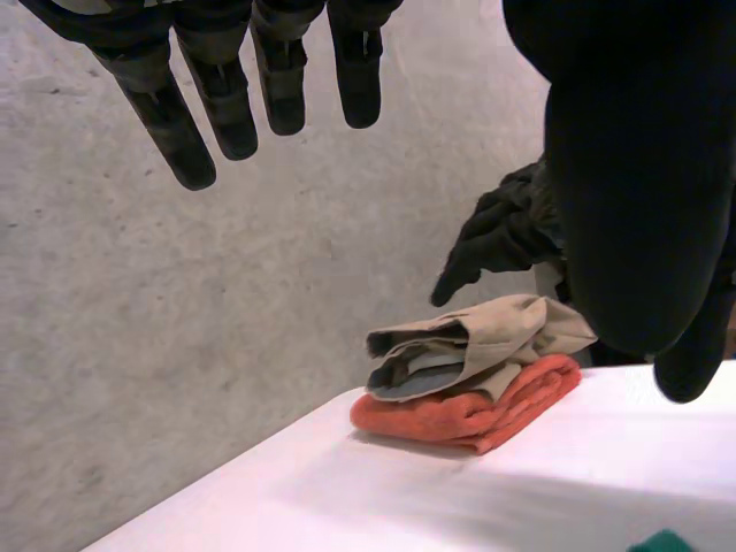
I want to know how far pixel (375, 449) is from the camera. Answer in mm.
Pixel (375, 449) sits about 529 millimeters away.
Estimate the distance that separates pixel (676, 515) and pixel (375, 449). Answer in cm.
Roughly 31.4 centimeters in a straight line.
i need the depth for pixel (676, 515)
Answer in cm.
Roughly 28.0 centimeters.
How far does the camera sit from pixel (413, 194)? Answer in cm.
It's about 113.0 centimeters away.
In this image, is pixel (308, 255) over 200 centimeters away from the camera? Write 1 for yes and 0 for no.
0
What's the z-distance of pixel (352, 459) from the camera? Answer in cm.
Its depth is about 52.0 centimeters.
